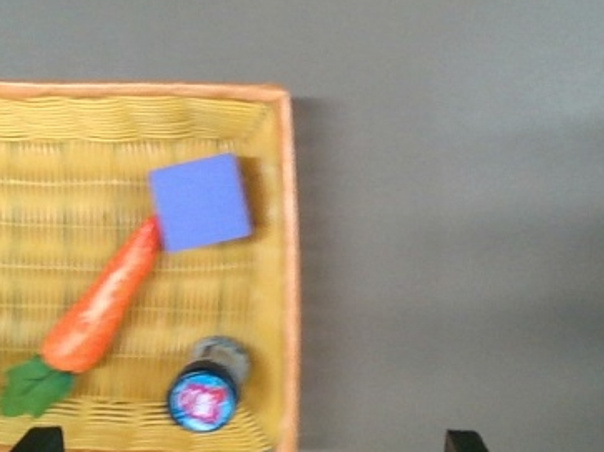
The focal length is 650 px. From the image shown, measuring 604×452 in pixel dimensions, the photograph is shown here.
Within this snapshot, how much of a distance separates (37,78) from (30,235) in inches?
5.00

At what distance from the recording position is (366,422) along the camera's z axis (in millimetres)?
536

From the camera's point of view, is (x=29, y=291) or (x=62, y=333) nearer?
(x=62, y=333)

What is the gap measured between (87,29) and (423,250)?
324mm

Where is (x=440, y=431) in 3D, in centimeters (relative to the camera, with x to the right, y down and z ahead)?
(11.5, 17.1, 53.6)

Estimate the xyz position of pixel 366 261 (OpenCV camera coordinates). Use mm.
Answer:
(52, 29, 526)

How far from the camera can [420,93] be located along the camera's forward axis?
1.693 feet

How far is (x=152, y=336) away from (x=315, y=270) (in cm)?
14.3

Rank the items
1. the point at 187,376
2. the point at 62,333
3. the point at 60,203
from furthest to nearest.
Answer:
the point at 60,203
the point at 62,333
the point at 187,376

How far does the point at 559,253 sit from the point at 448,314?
0.103m

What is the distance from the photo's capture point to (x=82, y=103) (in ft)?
1.525

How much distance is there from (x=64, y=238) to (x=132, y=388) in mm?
135

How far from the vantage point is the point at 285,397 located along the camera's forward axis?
18.13 inches

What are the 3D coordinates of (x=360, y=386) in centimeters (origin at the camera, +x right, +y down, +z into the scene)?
(4.8, 13.3, 53.4)

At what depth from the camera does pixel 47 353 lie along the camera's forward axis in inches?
19.24

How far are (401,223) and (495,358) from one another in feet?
0.446

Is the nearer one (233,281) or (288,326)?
(288,326)

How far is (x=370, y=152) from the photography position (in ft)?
1.704

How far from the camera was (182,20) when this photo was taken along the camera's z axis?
513 mm

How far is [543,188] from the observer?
521 mm

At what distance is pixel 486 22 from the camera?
0.511 metres

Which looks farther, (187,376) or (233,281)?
(233,281)

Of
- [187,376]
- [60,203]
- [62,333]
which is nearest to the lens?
[187,376]
